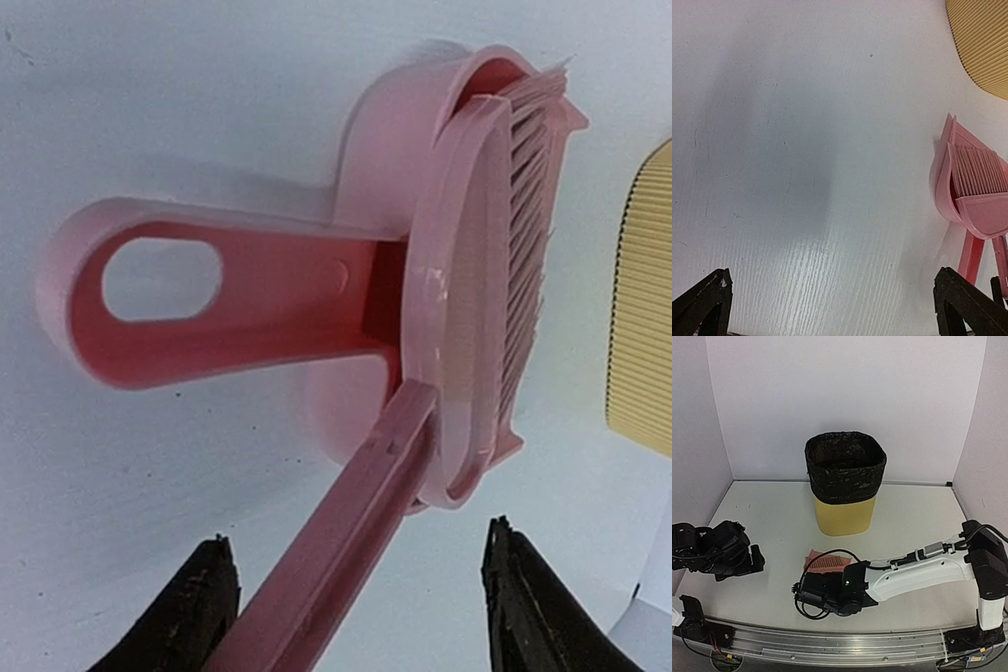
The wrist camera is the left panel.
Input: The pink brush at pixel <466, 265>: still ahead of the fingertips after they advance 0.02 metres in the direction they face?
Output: yes
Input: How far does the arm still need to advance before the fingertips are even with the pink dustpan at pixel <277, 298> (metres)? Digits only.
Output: 0.034
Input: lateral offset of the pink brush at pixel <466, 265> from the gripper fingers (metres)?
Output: right by 0.024
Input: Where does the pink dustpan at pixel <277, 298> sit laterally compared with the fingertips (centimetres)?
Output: left by 1.5
